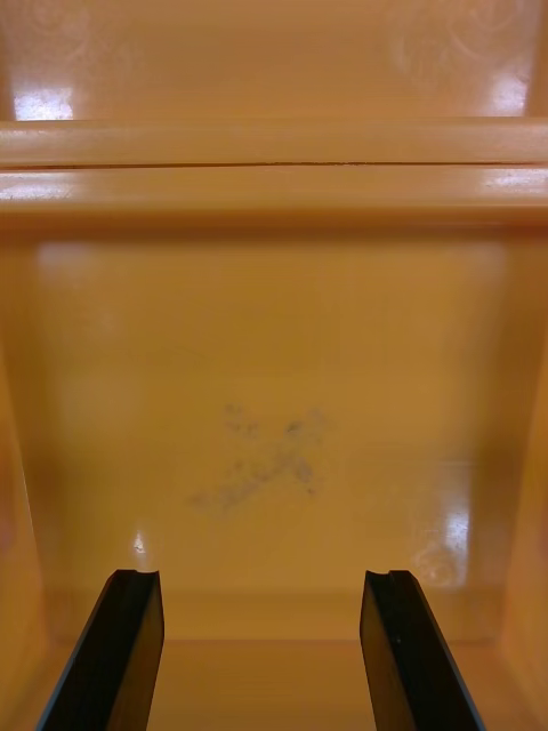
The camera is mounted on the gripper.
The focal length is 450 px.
Question: How far is the dark scuff located at (267,458) from me, looking through this camera (centimetres)?
Answer: 26.2 cm.

Question: Let me know the depth of the point at (126,551). Report lengths in centimetres.
Answer: 28.0 cm.

Question: Using depth, how far is the point at (403,38) from the dark scuff located at (267,458) (centimetres)?
Answer: 22.2 cm.

Question: i need the depth for the point at (330,377)
Report lengths in centimetres.
Answer: 24.9 cm.

Question: How far do you reckon the point at (330,377) is from the point at (24,296) (centimetres)?
Answer: 17.1 cm.

Question: How much farther from the camera is the point at (55,296) than the point at (403,38) (centimetres)?
Answer: 3.3 cm.

Question: The point at (523,336) is how far from the camera (centimetres)?
Answer: 24.3 cm.

